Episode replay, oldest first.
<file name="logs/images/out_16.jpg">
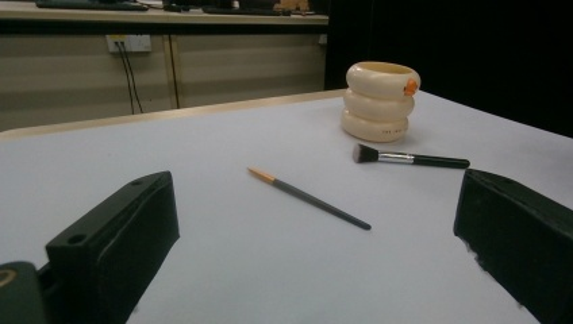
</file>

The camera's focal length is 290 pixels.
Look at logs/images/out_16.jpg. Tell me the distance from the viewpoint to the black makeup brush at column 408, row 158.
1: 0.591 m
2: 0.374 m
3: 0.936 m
2
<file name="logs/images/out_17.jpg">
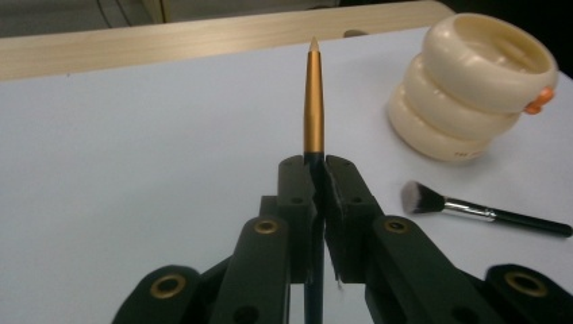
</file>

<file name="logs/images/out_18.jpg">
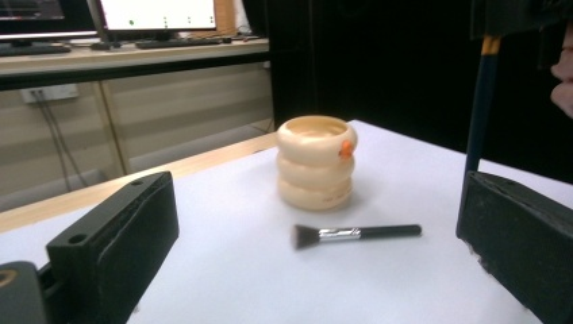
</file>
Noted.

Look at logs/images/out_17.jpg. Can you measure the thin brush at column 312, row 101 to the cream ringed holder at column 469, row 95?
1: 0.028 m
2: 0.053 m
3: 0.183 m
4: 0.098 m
3
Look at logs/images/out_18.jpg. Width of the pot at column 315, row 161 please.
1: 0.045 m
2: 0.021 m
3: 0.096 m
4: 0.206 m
3
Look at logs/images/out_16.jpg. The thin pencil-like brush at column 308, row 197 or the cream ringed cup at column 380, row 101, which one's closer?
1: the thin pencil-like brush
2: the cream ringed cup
1
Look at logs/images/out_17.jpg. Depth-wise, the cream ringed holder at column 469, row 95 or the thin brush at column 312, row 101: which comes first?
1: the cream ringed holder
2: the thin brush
2
